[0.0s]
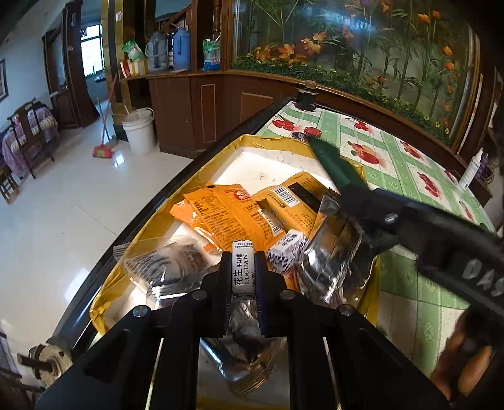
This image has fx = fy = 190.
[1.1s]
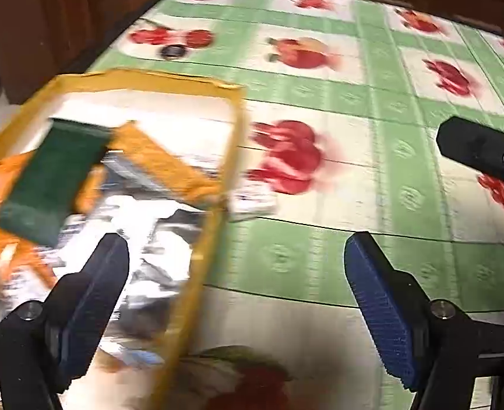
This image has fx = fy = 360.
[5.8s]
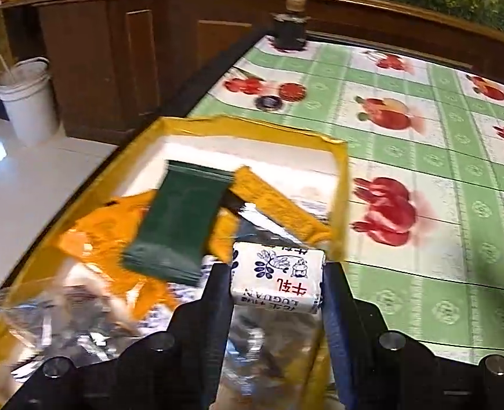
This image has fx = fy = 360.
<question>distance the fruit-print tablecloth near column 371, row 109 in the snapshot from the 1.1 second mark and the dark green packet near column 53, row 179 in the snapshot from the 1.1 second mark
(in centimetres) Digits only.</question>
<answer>29.2</answer>
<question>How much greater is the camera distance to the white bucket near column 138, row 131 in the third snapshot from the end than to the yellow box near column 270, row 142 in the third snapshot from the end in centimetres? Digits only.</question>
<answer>118.4</answer>
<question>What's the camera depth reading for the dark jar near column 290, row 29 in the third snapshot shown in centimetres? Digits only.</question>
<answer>55.9</answer>
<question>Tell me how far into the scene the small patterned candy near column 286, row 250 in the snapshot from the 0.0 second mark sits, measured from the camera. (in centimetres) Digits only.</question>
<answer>14.3</answer>
